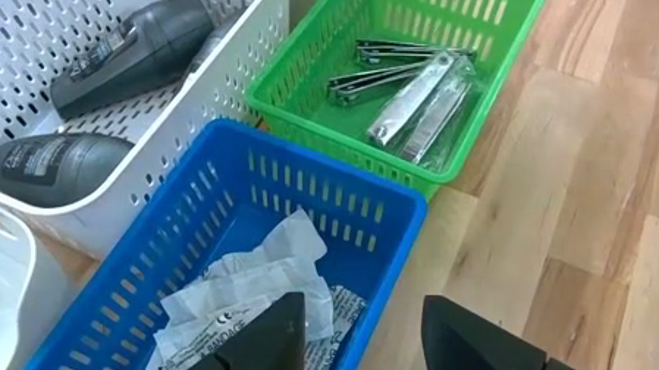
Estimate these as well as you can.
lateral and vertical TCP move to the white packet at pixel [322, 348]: left 0.011 metres, then down 0.067 metres
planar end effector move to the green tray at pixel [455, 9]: right 0.073 metres, then up 0.091 metres
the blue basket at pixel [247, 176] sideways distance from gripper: left 0.051 metres
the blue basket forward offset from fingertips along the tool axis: 0.151 metres
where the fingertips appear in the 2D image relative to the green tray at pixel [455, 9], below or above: below
